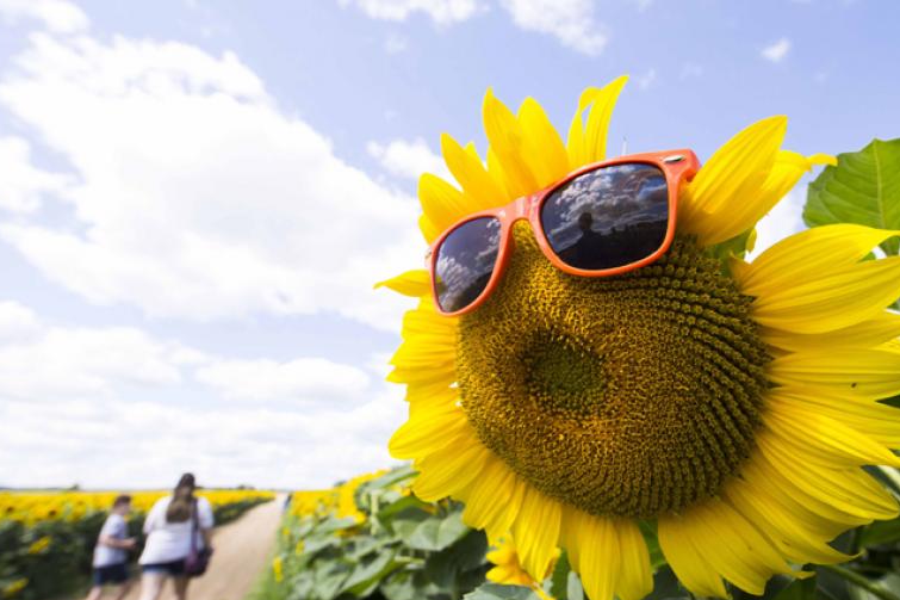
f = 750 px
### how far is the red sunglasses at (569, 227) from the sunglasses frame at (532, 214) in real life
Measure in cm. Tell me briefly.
Best guess: 2.4 centimetres.

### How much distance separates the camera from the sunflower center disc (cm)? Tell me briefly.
About 34.9 centimetres from the camera.

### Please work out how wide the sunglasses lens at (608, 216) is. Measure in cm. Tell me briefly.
I'd estimate 5.7 centimetres.

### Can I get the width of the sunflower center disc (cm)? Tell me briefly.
I'd say 14.3 centimetres.

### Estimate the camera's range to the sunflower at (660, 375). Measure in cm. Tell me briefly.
Depth: 33.6 centimetres.

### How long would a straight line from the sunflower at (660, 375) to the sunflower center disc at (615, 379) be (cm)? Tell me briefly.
Just about 2.3 centimetres.

